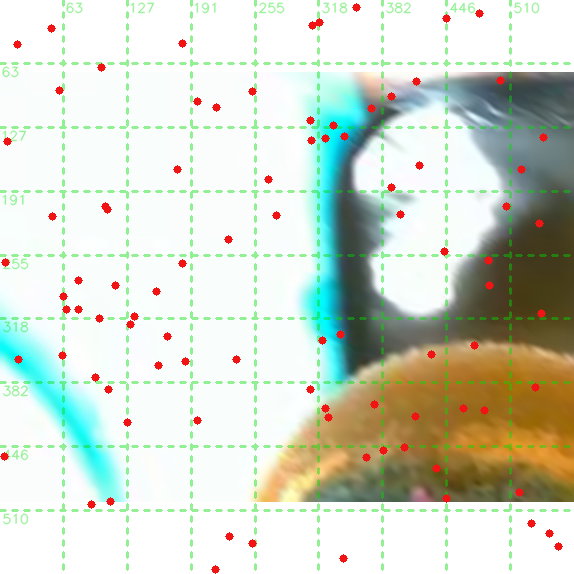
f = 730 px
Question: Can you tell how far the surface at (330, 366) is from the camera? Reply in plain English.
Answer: 0.193 m.

